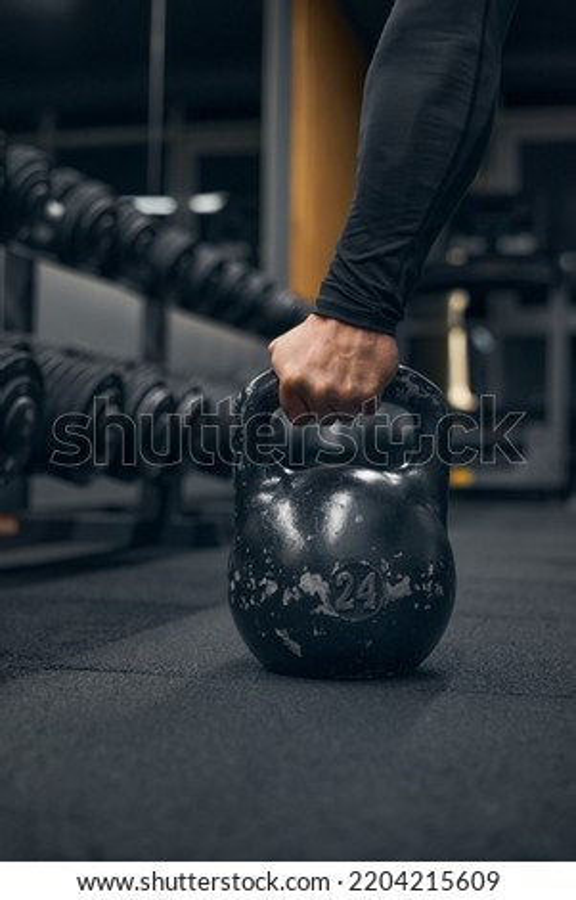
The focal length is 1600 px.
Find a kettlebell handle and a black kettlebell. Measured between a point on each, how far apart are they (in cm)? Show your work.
Kettlebell handle: pixel (397, 395), depth: about 142.9 cm
Black kettlebell: pixel (345, 539), depth: about 139.6 cm
Offset in the image plane: about 13.5 cm
Depth offset = 142.9 - 139.6 = 3.3 cm
Total distance = sqrt(offset in the image plane^2 + depth offset^2) = sqrt(13.5^2 + 3.3^2) = 13.9 cm
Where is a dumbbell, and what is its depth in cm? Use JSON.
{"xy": [77, 414], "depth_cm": 202.6}
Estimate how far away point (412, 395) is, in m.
1.437
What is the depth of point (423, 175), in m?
1.298
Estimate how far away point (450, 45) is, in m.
1.297
